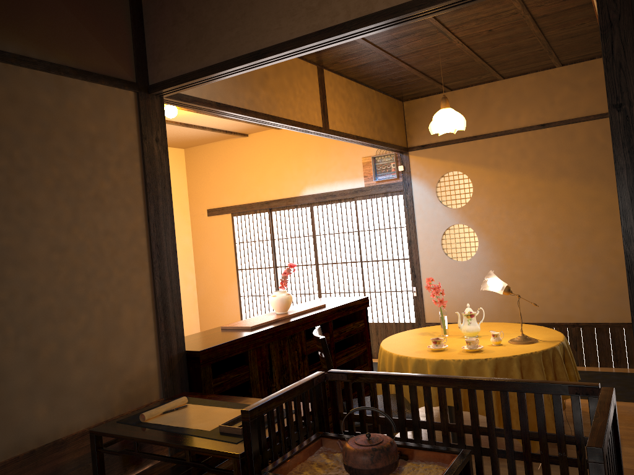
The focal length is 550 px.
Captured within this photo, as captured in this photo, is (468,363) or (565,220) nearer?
(468,363)

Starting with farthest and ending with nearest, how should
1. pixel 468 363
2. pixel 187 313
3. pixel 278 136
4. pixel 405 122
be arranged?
1. pixel 187 313
2. pixel 278 136
3. pixel 405 122
4. pixel 468 363

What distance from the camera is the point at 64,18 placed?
8.83 feet

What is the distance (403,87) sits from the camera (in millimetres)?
5831

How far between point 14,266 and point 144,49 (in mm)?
1416

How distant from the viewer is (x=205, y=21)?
2.87 meters

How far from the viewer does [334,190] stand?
695 centimetres

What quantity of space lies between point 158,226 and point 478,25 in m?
2.85

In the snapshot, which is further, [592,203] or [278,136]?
[278,136]

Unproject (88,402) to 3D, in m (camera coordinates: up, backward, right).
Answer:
(-0.86, -2.61, -1.08)

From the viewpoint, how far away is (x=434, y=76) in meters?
5.51

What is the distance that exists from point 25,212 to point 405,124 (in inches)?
187

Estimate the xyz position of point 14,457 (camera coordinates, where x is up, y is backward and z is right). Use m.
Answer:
(-0.98, -2.28, -1.26)

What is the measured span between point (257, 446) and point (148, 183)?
5.28 ft

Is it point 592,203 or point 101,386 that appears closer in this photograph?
point 101,386

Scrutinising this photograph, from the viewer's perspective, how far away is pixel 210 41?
9.39 feet

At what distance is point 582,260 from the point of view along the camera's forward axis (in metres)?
5.49

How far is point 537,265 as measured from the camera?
572cm

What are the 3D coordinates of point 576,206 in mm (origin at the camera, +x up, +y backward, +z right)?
(148, -5510, 2608)

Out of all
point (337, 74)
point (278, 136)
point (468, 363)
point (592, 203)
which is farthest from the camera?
point (278, 136)

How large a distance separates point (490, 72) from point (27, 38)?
14.3 ft

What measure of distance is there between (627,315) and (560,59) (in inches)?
101

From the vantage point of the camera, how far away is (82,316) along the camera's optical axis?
2.62 metres
